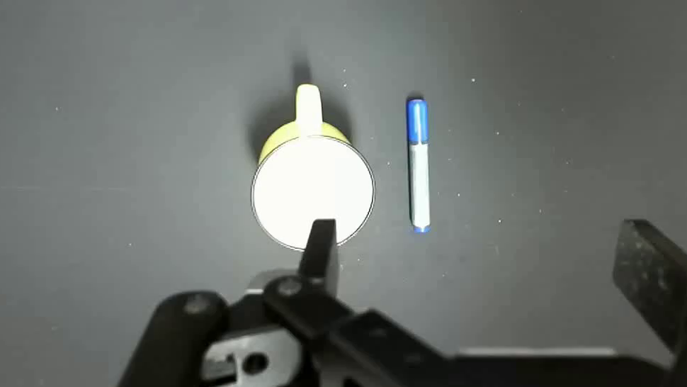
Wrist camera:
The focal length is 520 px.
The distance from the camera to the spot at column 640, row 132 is 51.8 cm.
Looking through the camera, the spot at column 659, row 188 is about 54.4 cm away.
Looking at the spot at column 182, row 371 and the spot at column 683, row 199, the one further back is the spot at column 683, row 199.
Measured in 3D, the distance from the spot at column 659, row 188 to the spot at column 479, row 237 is 21.0 cm.
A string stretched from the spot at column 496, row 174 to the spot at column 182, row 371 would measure 46.1 cm.
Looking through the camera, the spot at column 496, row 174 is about 51.3 cm away.
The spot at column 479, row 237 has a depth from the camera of 53.6 cm.
